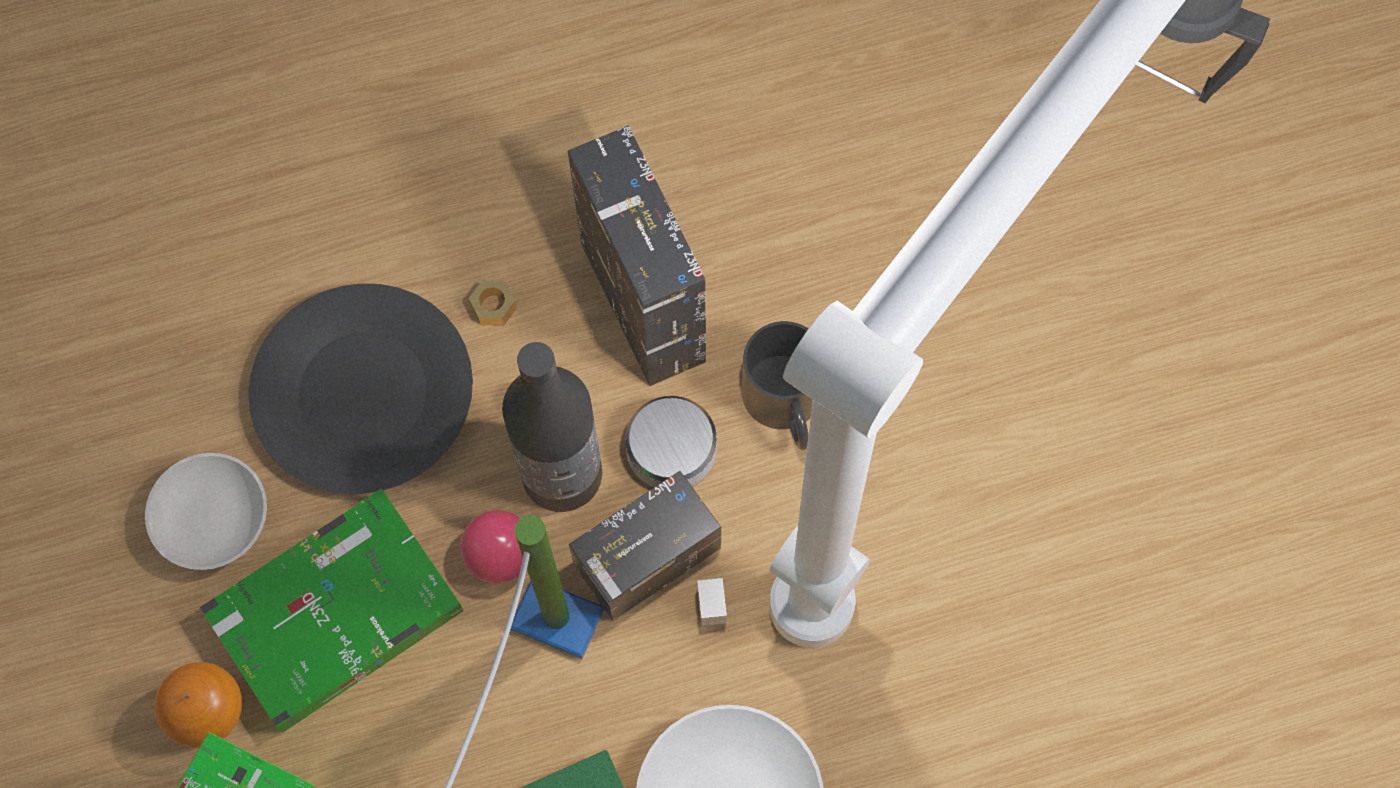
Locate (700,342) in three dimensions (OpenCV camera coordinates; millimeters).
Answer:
(0, -48, 1851)

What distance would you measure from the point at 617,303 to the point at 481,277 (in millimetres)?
154

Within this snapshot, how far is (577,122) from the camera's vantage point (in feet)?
6.543

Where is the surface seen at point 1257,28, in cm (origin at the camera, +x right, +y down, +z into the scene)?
(42.5, -27.9, 152.2)

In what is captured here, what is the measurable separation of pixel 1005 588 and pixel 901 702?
144 millimetres

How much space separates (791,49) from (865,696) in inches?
26.10

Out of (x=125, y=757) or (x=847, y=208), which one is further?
(x=847, y=208)

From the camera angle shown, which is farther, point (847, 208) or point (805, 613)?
point (847, 208)

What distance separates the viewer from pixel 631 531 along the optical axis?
177.5 centimetres

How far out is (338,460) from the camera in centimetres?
186.6

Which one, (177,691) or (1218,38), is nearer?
(177,691)

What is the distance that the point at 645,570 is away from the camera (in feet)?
5.785

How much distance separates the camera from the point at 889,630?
1818mm

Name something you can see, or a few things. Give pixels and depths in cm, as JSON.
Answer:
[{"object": "ball", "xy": [492, 547], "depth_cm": 177.8}, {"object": "bowl", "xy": [205, 511], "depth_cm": 185.5}]

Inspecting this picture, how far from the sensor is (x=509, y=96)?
200.4cm

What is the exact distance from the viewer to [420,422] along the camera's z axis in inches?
74.07

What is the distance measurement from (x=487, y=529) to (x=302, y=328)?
29.2 cm

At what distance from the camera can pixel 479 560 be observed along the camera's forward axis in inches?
70.17
